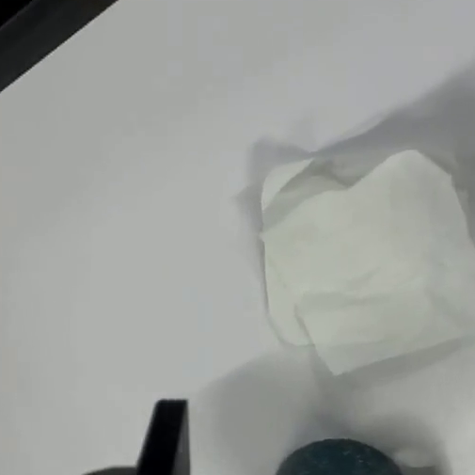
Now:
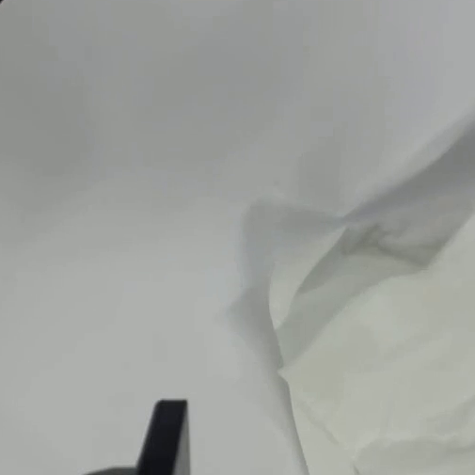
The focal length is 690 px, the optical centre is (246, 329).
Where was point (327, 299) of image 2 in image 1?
[294, 199]
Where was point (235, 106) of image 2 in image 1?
[260, 76]
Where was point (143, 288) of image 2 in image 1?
[188, 174]
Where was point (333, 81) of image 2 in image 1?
[318, 71]
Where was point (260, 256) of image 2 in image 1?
[259, 166]
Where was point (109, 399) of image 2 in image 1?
[156, 238]
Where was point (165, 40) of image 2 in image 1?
[226, 30]
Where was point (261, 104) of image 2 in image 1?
[275, 77]
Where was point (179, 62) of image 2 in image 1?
[232, 44]
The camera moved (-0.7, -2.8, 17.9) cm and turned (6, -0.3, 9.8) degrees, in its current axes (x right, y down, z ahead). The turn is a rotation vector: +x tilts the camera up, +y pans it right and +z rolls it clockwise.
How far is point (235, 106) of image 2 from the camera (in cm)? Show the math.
Same point in image 1: (260, 76)
Lens distortion: small
Without the rotation = (260, 76) rotated by (-6, 0.3, -9.8) degrees = (227, 156)
Shift in y = 156 - 106 = 50 px
Pixels from centre = 156 - 329 = -173 px
Depth = (focal length * move down - pixels from centre * move ahead) / shift = (690 * (-2.8) - (-173) * 17.9) / 50 = (-1932 - (-3096.7)) / 50 = 1164.7 / 50 = 23.3 cm
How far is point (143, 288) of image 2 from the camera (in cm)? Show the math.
Same point in image 1: (188, 174)
Lens distortion: small
Without the rotation = (188, 174) rotated by (-6, 0.3, -9.8) degrees = (174, 260)
Shift in x = 174 - 143 = 31 px
Pixels from centre = 174 - 246 = -72 px
Depth = (focal length * move right - pixels from centre * move ahead) / shift = (690 * (-0.7) - (-72) * 17.9) / 31 = (-483 - (-1288.8)) / 31 = 805.8 / 31 = 26.0 cm
